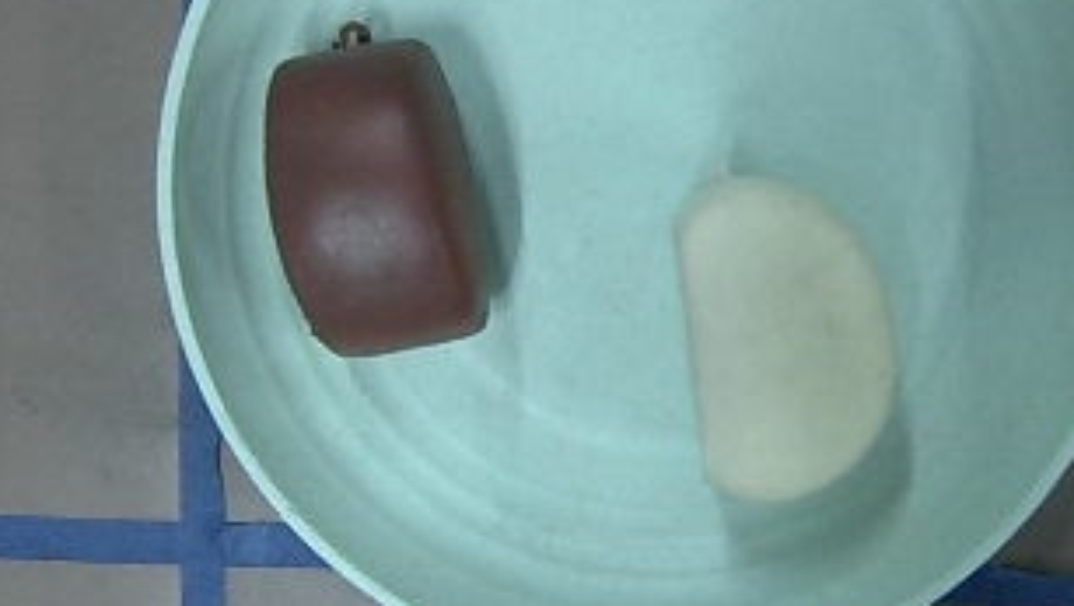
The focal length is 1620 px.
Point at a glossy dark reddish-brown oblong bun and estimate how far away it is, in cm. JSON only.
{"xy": [372, 187], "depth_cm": 31.2}
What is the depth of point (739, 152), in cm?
34.8
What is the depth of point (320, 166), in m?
0.31
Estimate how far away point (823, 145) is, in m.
0.35
